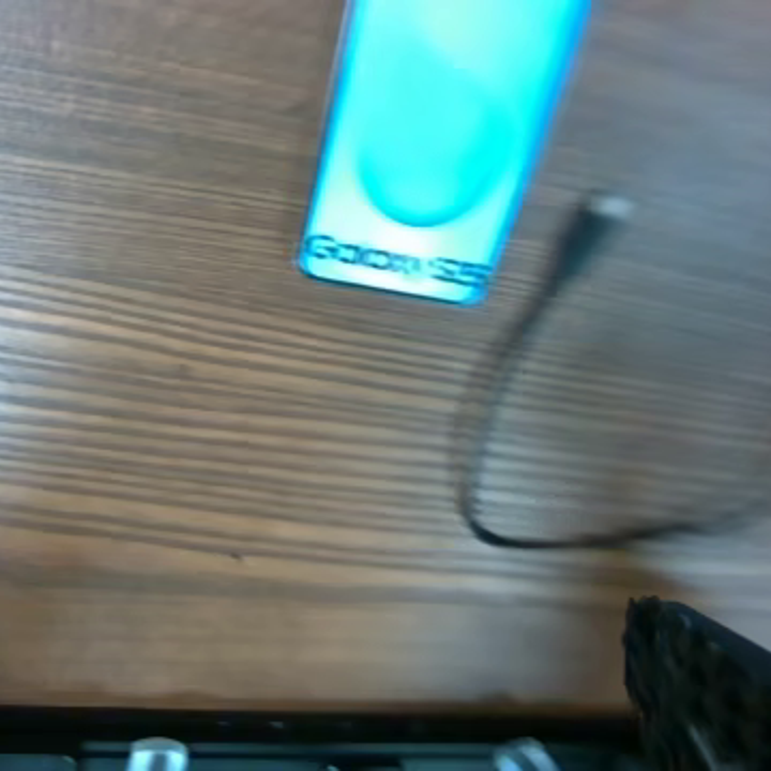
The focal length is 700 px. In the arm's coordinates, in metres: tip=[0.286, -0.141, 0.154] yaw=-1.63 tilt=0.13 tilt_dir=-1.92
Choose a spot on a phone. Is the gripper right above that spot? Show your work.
Phone: pixel (452, 65)
Spot straight below the gripper: (255, 256)
Offset right in the picture: about 0.062 m
Offset up in the picture: about 0.062 m
Picture right, in the arm's axes = (cos(yaw), sin(yaw)) = (cos(-1.63), sin(-1.63)) = (-0.059, -0.998)
Picture up, in the arm's axes = (-sin(yaw), cos(yaw)) = (0.998, -0.059)
Move = offset right * picture right + offset up * picture up = 0.062 * (-0.059, -0.998) + 0.062 * (0.998, -0.059) = (0.058, -0.066) m
New position = tip + move = (0.286, -0.141) + (0.058, -0.066) = (0.344, -0.207) m
Distance to move = sqrt(0.058^2 + (-0.066)^2) = 0.088 m
Lined up (within 0.02 m)? 0.088 >= 0.02, so no
